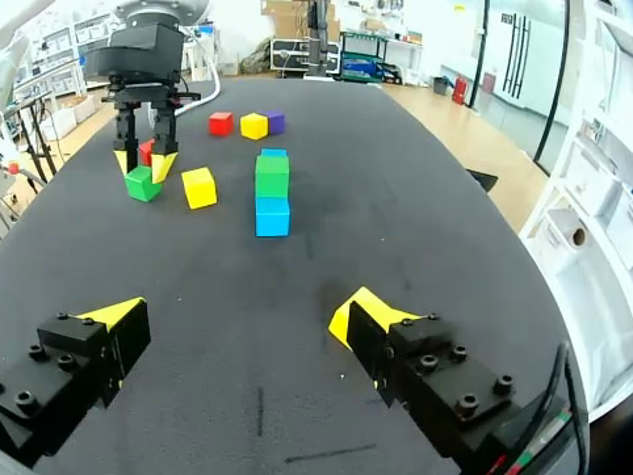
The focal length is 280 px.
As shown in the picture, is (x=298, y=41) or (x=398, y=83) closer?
(x=298, y=41)

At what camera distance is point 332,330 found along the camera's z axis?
19.9 cm

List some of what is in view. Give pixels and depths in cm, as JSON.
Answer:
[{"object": "purple cube", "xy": [273, 121], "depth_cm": 40.5}]

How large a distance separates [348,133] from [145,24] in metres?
0.355

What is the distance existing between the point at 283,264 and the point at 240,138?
0.252 m

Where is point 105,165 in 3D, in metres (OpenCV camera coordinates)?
(-0.307, -0.101, 0.312)

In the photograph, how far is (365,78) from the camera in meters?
3.833

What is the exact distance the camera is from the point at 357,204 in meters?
0.315

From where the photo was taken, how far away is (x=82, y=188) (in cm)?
27.0

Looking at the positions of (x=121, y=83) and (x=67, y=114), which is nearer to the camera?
(x=121, y=83)

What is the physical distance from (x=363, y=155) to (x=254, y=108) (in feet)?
0.832

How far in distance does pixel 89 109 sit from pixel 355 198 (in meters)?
3.574

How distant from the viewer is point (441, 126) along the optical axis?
282.2 cm

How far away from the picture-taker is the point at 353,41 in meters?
3.680

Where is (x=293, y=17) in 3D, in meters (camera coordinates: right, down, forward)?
(-0.153, -3.034, 2.970)

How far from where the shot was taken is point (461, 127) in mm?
2939

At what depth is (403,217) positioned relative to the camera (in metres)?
0.309

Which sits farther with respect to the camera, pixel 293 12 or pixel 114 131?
pixel 293 12
